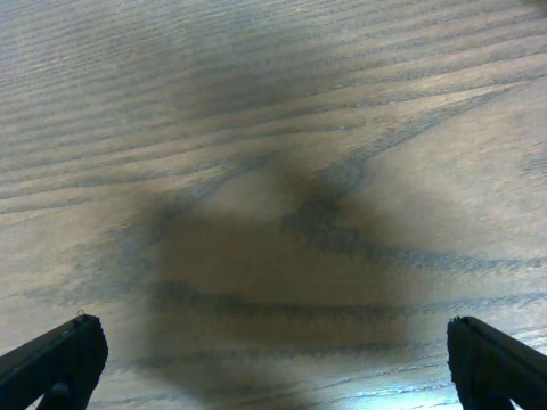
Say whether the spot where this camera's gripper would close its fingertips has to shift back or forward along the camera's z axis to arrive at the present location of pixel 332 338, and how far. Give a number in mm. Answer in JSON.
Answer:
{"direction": "forward", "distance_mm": 51}

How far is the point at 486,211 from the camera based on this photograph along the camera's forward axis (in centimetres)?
14.8

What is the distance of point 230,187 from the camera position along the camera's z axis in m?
0.163

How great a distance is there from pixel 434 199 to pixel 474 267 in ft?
0.099

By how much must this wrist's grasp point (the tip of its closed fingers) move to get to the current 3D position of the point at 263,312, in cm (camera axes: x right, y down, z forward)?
(-0.3, 1.0, 5.6)

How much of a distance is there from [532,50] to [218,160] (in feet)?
0.473

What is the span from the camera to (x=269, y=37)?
0.176m

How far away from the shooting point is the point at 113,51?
0.186 metres

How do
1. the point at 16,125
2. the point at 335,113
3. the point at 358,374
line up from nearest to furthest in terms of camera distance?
the point at 358,374 < the point at 335,113 < the point at 16,125

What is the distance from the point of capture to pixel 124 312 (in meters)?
0.159

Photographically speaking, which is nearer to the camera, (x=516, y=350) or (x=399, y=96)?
(x=516, y=350)

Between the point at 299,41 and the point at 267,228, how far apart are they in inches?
3.51

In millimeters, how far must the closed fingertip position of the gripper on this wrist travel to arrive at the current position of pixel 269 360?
59

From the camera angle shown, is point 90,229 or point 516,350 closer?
point 516,350

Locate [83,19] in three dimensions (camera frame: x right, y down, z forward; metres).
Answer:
(-0.100, -0.097, 0.192)

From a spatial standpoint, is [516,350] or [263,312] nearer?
[516,350]

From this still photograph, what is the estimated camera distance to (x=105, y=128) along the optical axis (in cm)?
17.7

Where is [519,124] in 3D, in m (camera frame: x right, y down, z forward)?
(0.102, -0.033, 0.153)

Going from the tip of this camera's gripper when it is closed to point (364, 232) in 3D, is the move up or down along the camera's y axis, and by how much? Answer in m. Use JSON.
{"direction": "up", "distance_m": 0.022}

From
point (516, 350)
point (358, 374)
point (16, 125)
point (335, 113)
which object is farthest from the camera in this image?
point (16, 125)

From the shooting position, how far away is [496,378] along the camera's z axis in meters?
0.074

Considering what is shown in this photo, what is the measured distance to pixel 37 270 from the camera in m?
0.168

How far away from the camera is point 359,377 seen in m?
0.142

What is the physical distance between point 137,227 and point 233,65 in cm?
8.7

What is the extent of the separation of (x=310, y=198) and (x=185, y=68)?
8.8 centimetres

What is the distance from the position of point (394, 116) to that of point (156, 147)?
108 millimetres

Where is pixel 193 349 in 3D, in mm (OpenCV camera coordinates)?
(-33, 59, 152)
